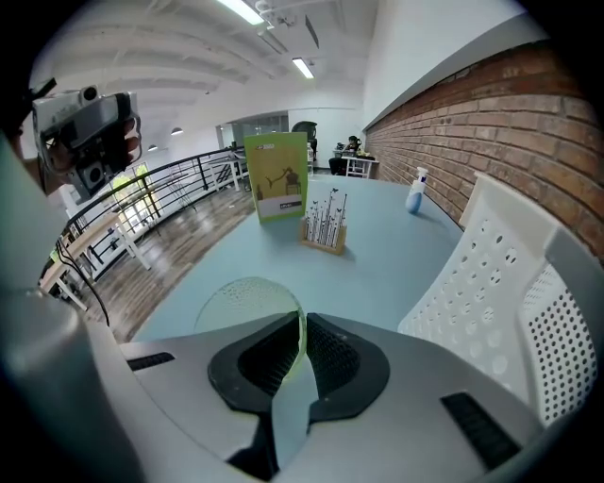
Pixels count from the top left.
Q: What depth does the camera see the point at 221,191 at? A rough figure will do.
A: 315 centimeters
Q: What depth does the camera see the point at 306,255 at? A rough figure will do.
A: 31 centimeters
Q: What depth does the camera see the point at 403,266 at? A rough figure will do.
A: 27 centimeters
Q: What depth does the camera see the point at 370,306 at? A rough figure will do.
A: 21 centimeters
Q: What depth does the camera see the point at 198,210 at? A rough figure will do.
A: 234 centimeters
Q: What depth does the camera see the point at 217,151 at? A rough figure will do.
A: 289 centimeters
